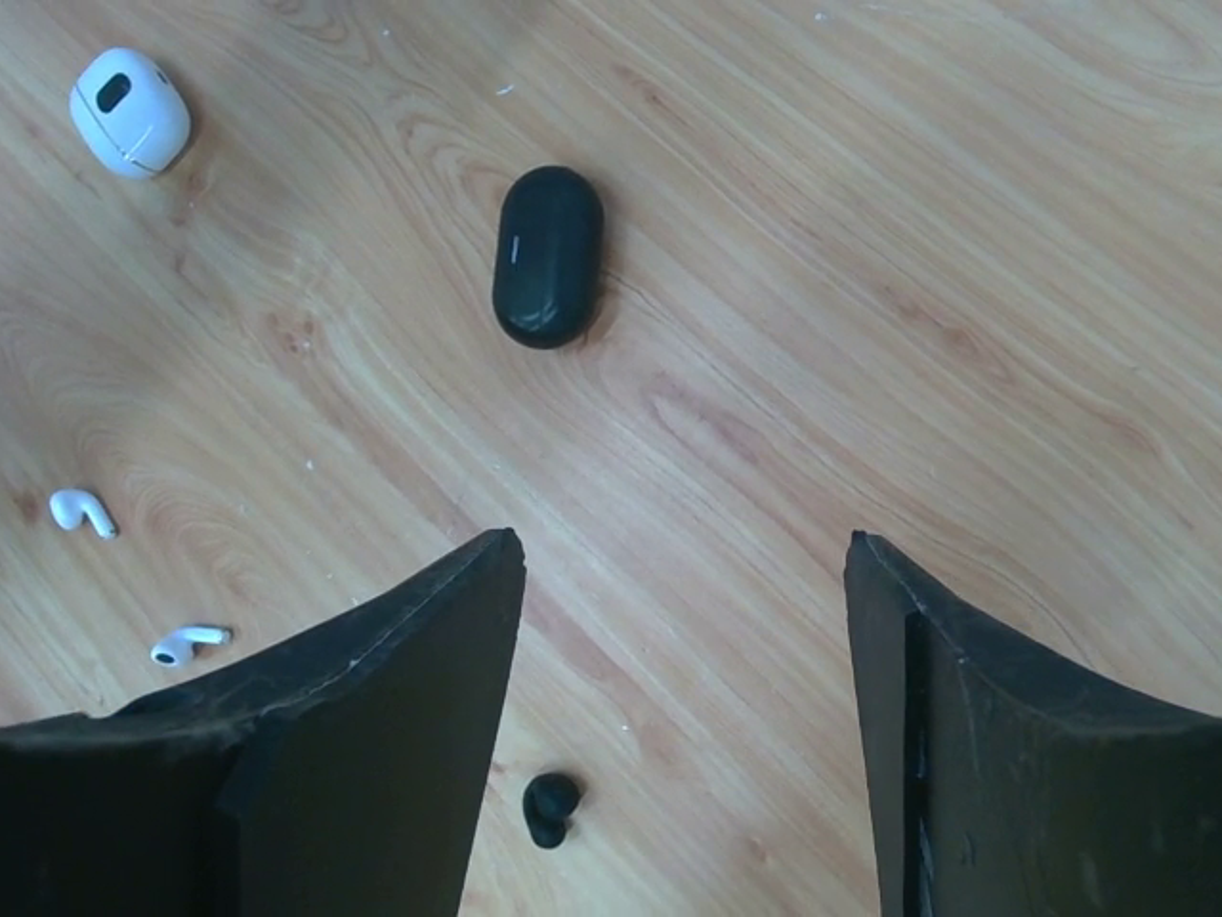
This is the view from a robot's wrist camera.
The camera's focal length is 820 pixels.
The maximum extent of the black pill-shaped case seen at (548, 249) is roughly 0.065 m.
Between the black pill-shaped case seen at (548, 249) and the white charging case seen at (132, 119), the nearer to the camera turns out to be the black pill-shaped case.
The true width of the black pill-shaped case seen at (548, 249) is 0.038 m.
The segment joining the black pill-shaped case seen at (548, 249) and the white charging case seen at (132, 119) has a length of 0.209 m.
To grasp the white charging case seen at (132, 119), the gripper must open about 0.052 m.
